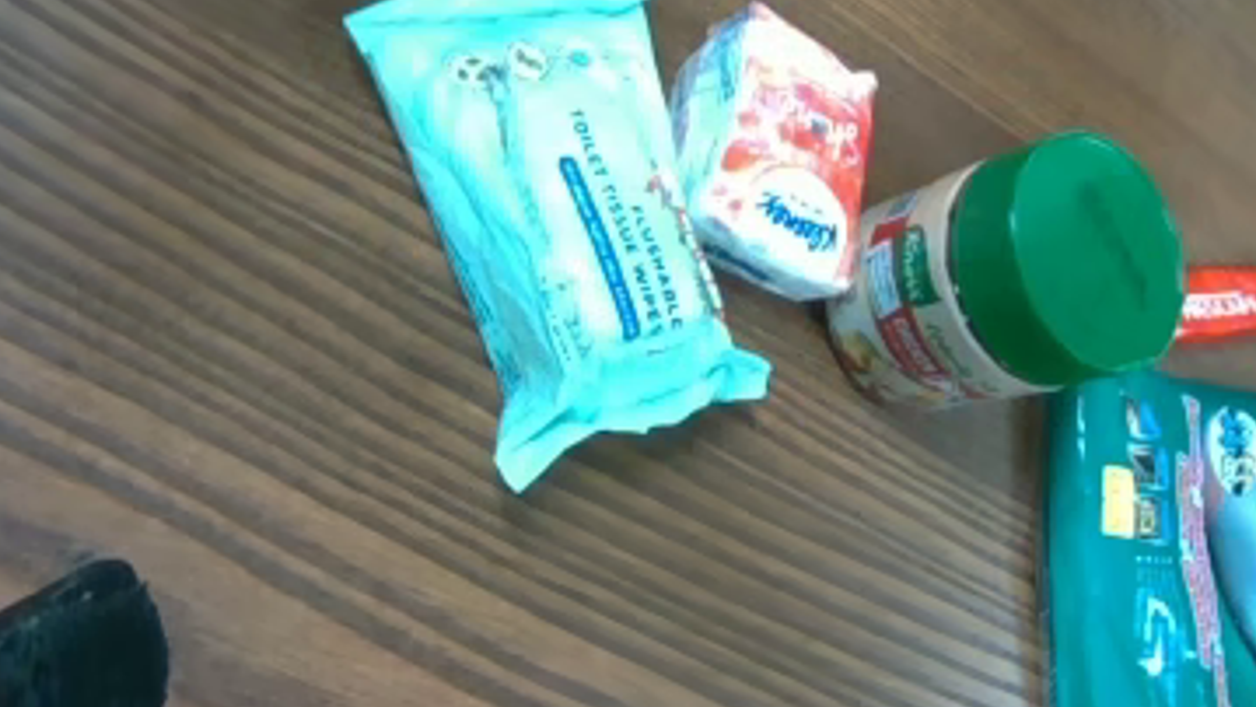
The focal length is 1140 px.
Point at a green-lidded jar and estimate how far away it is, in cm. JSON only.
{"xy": [1016, 285], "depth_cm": 28.3}
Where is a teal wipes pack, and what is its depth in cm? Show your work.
Pixel: (512, 64)
Endpoints: (445, 247), (677, 167)
Span in pixels = √((677 − 445)² + (247 − 167)²) = 245 px
Real span ≈ 6.1 cm
Depth = focal length × real span ÷ span in pixels = 1140 × 6.1 ÷ 245 = 28.4 cm
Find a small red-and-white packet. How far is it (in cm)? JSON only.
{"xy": [1243, 299], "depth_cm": 44.5}
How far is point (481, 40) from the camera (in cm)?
28.5
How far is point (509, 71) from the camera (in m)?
0.283
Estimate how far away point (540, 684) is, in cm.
27.8
